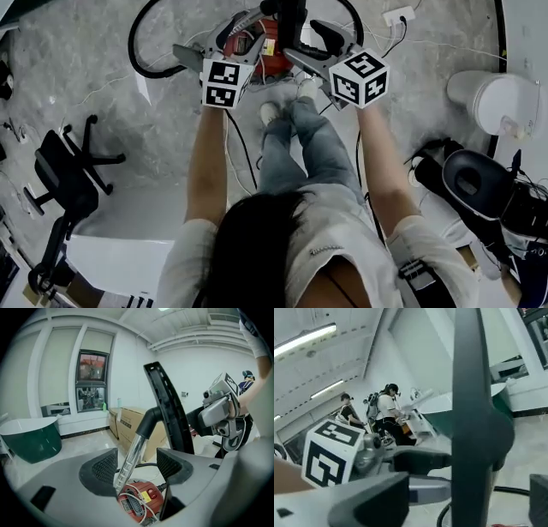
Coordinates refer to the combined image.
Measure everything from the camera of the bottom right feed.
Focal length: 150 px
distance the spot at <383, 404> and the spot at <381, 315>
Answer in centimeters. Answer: Best guess: 202 cm.
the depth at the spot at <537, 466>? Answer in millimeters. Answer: Its depth is about 775 mm.
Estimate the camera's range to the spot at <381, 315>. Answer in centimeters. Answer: It's roughly 287 cm from the lens.
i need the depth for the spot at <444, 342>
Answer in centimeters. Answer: It's about 190 cm away.
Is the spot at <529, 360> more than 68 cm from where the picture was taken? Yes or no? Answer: Yes.
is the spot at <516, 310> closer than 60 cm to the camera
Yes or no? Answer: No.
